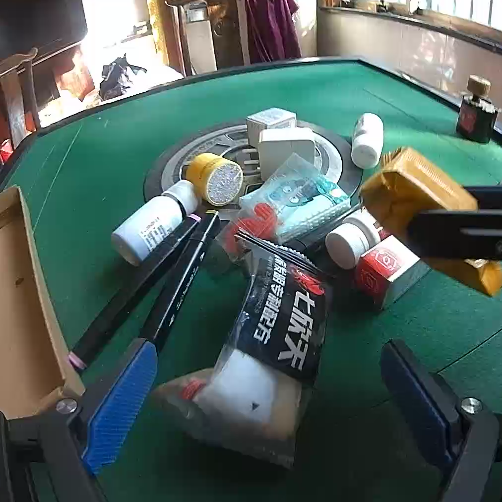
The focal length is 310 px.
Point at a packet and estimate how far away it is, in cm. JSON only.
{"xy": [414, 201], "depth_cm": 10.6}
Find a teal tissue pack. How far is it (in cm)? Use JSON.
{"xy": [300, 206], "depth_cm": 22.6}
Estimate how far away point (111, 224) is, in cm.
26.1
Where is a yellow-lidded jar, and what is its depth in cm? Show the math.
Location: (216, 176)
Edges: (202, 200), (224, 157)
Size in the image = √((224 - 202)² + (200 - 157)²) = 48 px
Physical size ≈ 3.9 cm
Distance from the camera = focal length × physical size / size in the image = 310 × 3.9 / 48 = 25.2 cm
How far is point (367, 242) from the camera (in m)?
0.19
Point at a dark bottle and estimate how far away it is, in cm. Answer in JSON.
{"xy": [476, 112], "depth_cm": 31.1}
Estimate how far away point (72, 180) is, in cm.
33.1
